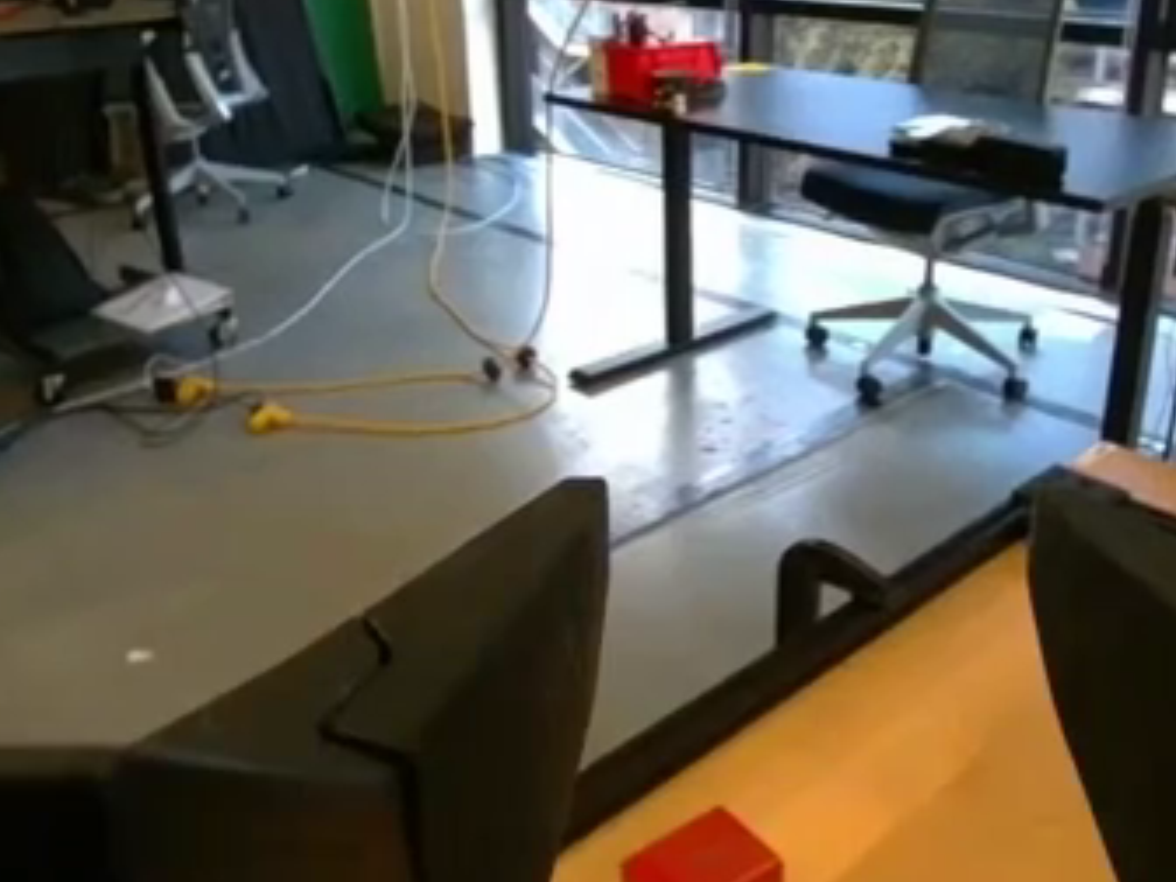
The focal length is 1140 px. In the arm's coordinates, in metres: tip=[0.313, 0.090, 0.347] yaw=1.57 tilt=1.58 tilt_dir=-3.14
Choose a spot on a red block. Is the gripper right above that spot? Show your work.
Red block: at (705, 880)
Spot straight below the gripper: below the image
Offset right in the image ≈ 0.002 m
Offset up in the image ≈ 0.281 m
Image right, in the arm's axes = (cos(yaw), sin(yaw)) = (cos(1.57), sin(1.57)) = (0.001, 1.000)
Image up, in the arm's axes = (-sin(yaw), cos(yaw)) = (-1.000, 0.001)
Move = offset right × image right + offset up × image up = 0.002 × (0.001, 1.000) + 0.281 × (-1.000, 0.001) = (-0.281, 0.002) m
Goal = tip + move = (0.313, 0.090) + (-0.281, 0.002) = (0.032, 0.092) m
Length of the move = √((-0.281)² + 0.002²) = 0.281 m
Lined up (within 0.02 m)? 0.281 ≥ 0.02, so no
